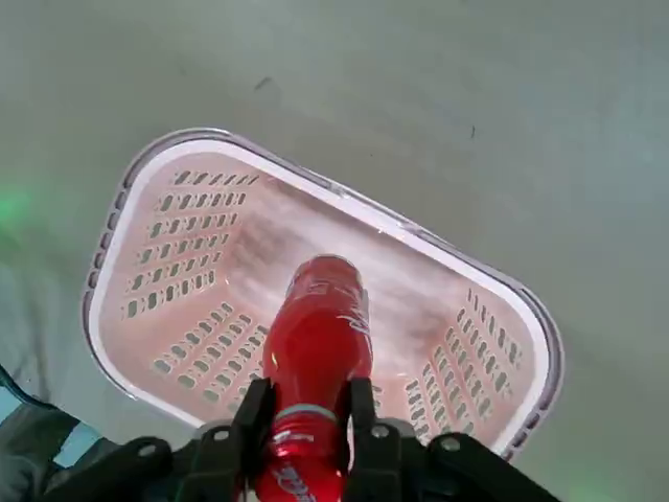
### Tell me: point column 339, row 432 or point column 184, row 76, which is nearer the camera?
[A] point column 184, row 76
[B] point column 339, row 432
B

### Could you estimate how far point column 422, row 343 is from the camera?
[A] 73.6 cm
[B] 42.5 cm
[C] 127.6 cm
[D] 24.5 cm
B

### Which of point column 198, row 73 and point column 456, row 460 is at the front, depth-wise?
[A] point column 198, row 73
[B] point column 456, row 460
B

